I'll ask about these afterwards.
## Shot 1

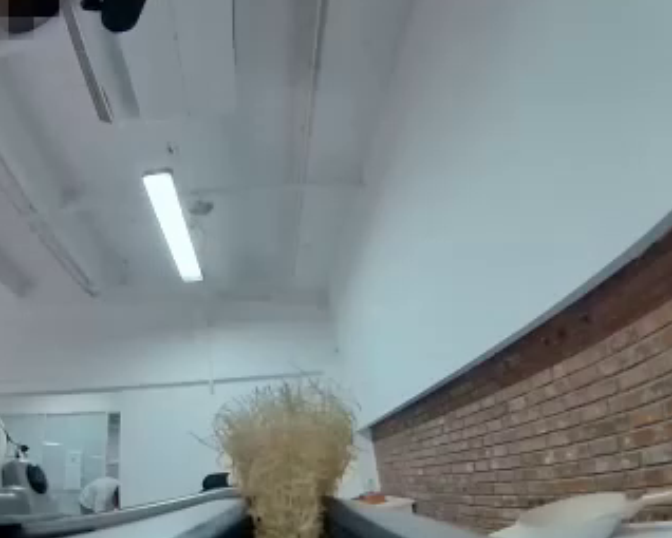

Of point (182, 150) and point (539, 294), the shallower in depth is point (539, 294).
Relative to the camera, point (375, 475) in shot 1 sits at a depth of 2.74 m.
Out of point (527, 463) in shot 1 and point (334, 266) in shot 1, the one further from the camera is point (334, 266) in shot 1.
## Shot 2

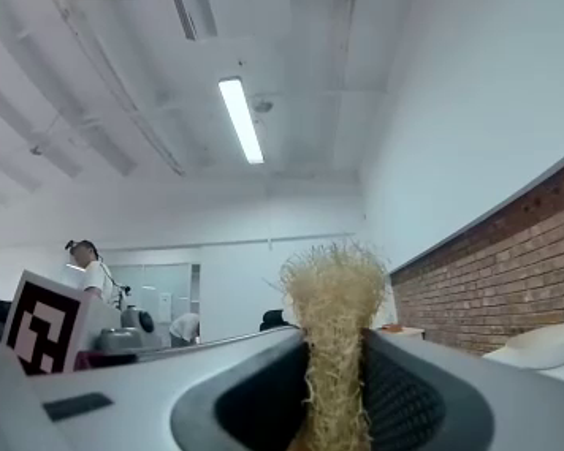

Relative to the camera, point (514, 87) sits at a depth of 0.62 m.
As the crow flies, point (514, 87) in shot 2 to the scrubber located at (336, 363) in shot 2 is 1.26 m.
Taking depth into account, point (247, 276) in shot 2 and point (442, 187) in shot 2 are 2.73 m apart.
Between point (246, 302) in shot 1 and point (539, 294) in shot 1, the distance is 3.23 m.
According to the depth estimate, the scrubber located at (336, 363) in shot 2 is 0.09 m from the camera.
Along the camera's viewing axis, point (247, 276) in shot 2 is 3.38 m out.
